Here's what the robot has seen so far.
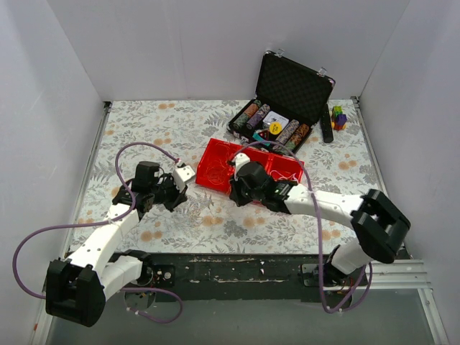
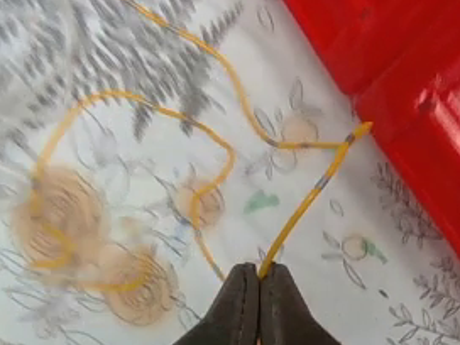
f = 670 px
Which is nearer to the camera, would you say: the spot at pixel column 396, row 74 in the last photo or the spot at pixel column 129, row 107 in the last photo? spot at pixel column 396, row 74 in the last photo
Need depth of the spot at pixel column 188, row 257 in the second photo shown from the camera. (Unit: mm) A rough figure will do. 240
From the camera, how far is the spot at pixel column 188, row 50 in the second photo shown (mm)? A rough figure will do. 240
